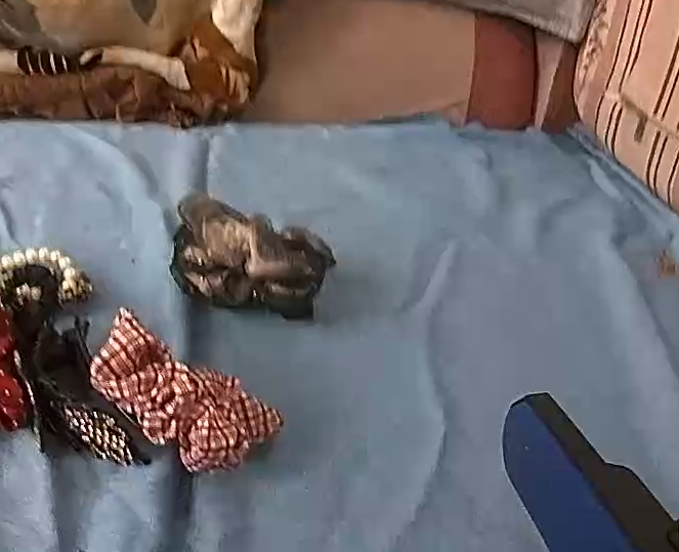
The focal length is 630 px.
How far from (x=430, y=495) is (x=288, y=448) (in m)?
0.075

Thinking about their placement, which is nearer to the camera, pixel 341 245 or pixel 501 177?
pixel 341 245

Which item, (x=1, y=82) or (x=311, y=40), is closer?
(x=1, y=82)

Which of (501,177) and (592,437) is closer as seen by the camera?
(592,437)

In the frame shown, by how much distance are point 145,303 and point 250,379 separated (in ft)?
0.285

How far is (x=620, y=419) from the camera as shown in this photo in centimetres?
35.5

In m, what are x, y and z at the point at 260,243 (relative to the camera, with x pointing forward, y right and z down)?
(0.339, -0.043, -0.018)

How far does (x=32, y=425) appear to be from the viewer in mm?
275

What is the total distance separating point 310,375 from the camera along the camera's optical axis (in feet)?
1.164

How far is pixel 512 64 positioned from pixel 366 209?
339 mm

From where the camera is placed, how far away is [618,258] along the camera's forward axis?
0.496 meters

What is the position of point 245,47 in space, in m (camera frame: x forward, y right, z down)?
(0.583, -0.089, -0.224)

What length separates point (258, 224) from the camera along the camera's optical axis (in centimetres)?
34.0

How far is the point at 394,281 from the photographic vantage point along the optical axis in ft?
1.436

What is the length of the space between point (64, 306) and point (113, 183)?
154mm

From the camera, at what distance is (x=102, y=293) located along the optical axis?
1.234 feet

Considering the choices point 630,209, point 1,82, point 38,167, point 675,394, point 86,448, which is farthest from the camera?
point 630,209

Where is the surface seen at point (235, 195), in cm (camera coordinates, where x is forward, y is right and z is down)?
(50.2, -8.4, -6.5)

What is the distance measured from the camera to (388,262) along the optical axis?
17.89 inches

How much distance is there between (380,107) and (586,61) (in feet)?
0.829

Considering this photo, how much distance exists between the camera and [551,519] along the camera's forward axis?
0.312ft

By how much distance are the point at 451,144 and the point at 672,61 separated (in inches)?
10.06

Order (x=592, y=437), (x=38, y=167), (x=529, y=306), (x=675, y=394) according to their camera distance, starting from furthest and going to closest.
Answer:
1. (x=38, y=167)
2. (x=529, y=306)
3. (x=675, y=394)
4. (x=592, y=437)
